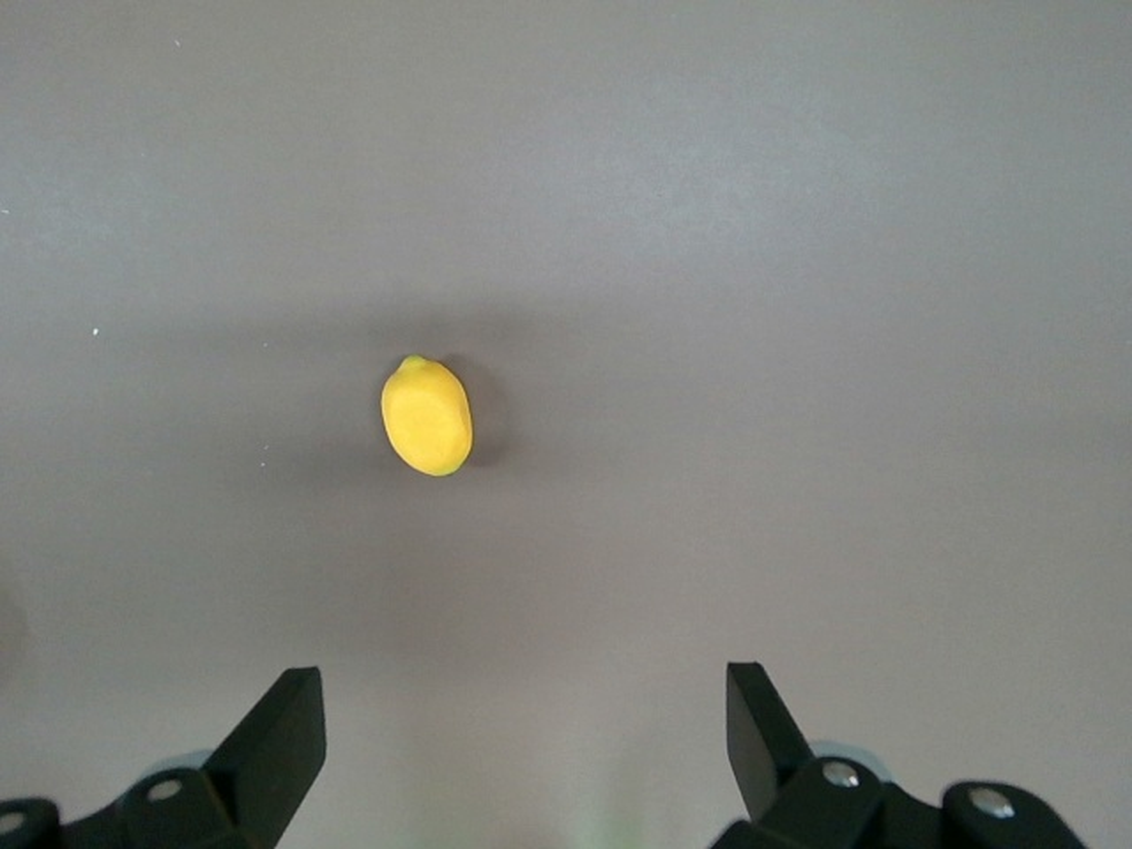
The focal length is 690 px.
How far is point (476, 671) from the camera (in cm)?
60.2
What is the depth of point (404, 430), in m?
0.489
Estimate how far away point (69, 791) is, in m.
0.643
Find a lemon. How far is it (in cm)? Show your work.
Pixel: (427, 414)
Endpoints: (416, 356), (436, 475)
Size in the image = sqrt((436 - 416)^2 + (475 - 356)^2) = 121 px
Physical size ≈ 8.8 cm
Distance = focal length * physical size / size in the image = 690 * 8.8 / 121 = 50.2 cm
